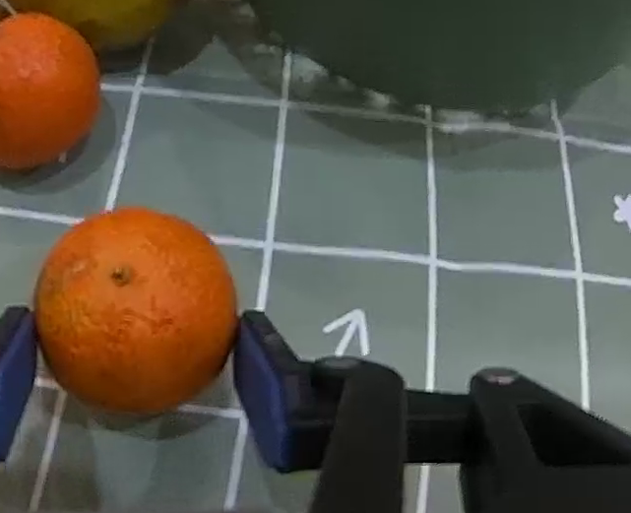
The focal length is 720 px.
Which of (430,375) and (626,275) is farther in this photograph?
(626,275)

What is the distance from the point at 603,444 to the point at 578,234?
0.157 meters

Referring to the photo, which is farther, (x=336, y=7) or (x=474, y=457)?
(x=336, y=7)

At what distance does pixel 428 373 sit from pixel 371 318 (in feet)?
0.074

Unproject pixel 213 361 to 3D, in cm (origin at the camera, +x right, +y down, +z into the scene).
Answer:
(-2.0, 2.1, 14.6)

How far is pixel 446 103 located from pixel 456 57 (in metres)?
0.030

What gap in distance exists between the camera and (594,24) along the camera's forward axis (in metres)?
0.174

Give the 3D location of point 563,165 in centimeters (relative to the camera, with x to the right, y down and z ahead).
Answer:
(8.5, -2.8, 23.8)

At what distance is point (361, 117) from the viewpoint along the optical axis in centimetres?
23.8

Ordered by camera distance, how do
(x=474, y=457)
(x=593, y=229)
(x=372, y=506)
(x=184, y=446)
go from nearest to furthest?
(x=372, y=506)
(x=474, y=457)
(x=184, y=446)
(x=593, y=229)

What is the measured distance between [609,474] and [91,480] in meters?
0.140

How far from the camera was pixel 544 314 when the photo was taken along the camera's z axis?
0.698 ft

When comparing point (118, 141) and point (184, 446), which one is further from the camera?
point (118, 141)

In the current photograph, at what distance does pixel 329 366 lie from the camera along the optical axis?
0.112m

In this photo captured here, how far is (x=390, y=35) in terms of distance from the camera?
18.9 cm

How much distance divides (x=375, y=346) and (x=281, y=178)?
0.059 meters

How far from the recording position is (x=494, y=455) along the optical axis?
8.0cm

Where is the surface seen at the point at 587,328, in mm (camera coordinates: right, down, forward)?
(83, 23, 213)

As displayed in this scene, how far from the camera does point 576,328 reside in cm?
21.2

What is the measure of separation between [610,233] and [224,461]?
13.9cm

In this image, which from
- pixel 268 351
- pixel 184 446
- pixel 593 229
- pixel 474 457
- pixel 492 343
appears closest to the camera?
pixel 474 457

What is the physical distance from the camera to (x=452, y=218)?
22.4 centimetres

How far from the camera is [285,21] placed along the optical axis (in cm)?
20.9
